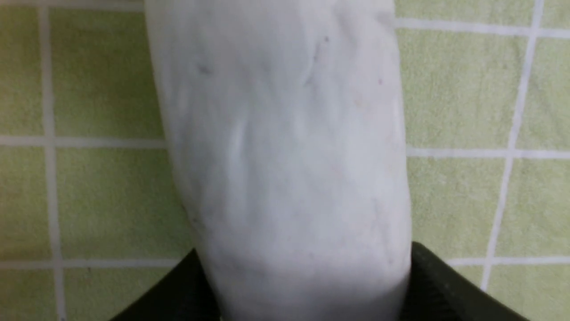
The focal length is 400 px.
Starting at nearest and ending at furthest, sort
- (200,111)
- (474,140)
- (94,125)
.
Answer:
(200,111) < (94,125) < (474,140)

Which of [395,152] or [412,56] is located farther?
[412,56]

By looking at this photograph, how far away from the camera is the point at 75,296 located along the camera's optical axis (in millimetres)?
160

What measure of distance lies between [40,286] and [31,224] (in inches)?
1.00

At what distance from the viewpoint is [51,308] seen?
0.523 feet

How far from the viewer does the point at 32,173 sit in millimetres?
147

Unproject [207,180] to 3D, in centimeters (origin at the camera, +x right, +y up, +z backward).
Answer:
(-1.7, -0.2, -8.0)

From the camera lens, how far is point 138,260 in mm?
159

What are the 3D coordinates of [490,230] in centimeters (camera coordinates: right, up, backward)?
(8.6, -2.7, -17.7)

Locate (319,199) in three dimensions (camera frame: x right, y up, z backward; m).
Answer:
(0.005, -0.006, -0.080)

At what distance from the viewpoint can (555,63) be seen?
163 millimetres

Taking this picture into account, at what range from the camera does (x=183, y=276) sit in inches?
3.72

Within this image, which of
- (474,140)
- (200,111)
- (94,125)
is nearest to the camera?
(200,111)

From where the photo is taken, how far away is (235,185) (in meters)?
0.079

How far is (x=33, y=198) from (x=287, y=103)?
0.397 ft

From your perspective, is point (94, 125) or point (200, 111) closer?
point (200, 111)

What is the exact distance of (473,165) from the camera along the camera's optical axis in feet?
0.552

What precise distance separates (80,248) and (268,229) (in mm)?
109

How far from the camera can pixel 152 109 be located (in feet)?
0.481

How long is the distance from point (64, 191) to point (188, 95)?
9.9 centimetres

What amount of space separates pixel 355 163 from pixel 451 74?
98mm

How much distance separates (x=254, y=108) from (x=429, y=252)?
6.2cm

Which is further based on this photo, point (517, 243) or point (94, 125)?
point (517, 243)
